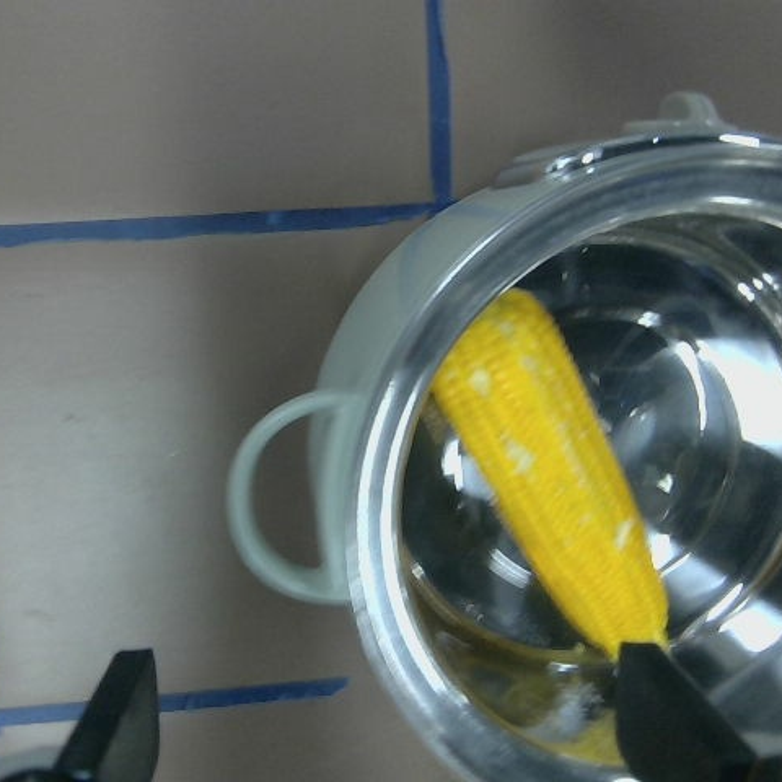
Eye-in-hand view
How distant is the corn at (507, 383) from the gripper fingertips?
Looks like 17.8 centimeters.
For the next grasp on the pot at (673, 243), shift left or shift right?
From what I can see, right.
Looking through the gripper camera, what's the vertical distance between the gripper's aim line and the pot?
It's 10.5 centimeters up.
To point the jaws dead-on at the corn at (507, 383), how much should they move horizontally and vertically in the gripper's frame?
You'd move 6.3 centimeters right and 4.4 centimeters up.
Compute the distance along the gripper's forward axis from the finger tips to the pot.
About 20.1 centimeters along the axis.
